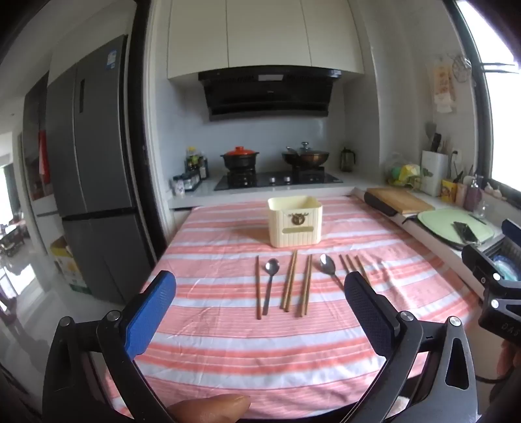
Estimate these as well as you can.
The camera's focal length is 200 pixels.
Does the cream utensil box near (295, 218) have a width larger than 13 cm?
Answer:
yes
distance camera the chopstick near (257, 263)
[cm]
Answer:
It's about 54.0 cm away.
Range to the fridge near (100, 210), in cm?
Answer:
The camera is 93.8 cm from the fridge near (100, 210).
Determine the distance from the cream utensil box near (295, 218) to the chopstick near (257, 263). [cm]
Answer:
That's roughly 16.8 cm.
